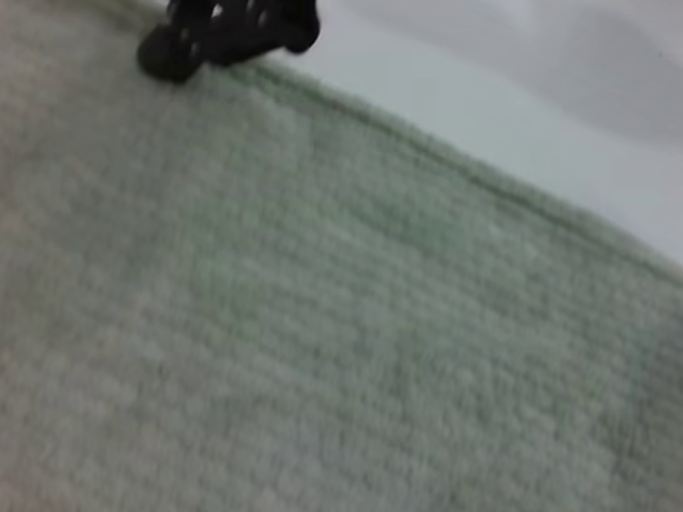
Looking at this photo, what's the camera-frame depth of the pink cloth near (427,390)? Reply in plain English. I don't see any pink cloth in this image.
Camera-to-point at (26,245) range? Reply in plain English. It's 32.0 cm away.
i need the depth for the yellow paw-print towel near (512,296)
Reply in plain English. This photo doesn't show any yellow paw-print towel.
